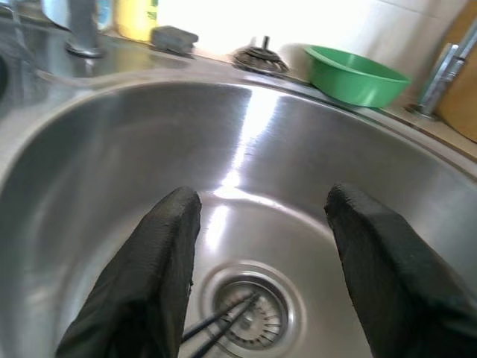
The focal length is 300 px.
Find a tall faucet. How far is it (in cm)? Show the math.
Pixel: (451, 61)
Opposite edges: (438, 61), (458, 73)
Size in the image = sqrt((458 - 438)^2 + (73 - 61)^2) = 23 px
Physical size ≈ 3.0 cm
Distance = focal length * physical size / size in the image = 300 * 3.0 / 23 = 39.1 cm
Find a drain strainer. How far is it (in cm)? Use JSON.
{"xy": [258, 330], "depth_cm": 32.7}
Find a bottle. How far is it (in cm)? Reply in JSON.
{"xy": [136, 15], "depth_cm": 35.1}
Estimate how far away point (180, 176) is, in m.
0.346
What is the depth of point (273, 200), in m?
0.404
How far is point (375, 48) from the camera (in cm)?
44.9
